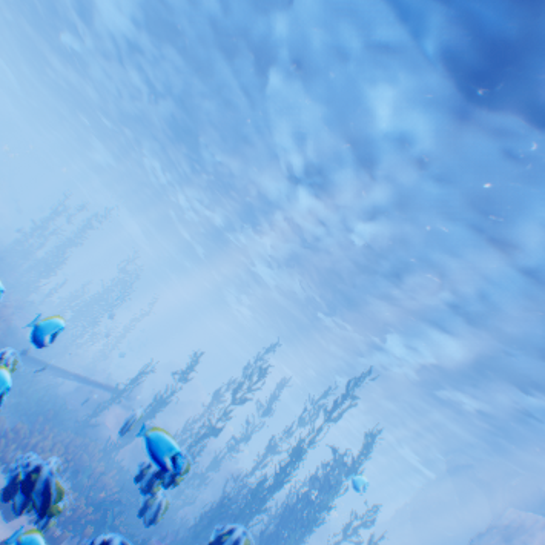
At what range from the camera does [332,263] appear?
21.9 meters

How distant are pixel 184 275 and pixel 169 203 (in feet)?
70.2

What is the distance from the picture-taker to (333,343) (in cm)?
3092

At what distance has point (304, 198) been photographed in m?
19.5

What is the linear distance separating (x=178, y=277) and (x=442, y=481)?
41.4m

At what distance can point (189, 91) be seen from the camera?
20.7 metres

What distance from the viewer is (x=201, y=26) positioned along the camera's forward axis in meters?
16.5

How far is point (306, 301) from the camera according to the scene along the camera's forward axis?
29.1 meters

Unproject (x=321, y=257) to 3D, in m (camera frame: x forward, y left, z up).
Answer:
(22.37, -2.30, 0.59)

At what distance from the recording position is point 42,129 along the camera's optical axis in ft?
193

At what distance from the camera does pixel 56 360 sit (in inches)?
1116

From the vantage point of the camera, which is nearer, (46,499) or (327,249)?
(46,499)

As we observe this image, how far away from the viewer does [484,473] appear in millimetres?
22854

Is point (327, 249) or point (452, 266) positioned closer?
point (452, 266)

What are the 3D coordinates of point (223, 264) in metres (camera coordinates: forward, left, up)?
(38.72, 3.70, 0.39)

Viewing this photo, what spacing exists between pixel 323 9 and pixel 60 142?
49929 mm

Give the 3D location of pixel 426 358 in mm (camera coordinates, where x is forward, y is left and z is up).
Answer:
(21393, -6933, -3932)

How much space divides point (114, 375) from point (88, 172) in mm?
23830

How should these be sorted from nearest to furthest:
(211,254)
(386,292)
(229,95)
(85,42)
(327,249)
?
(229,95)
(386,292)
(327,249)
(85,42)
(211,254)

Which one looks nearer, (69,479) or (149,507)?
(149,507)

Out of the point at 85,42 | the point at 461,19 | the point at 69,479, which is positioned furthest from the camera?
the point at 85,42

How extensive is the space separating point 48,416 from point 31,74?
113ft

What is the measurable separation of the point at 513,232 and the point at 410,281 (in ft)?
19.4
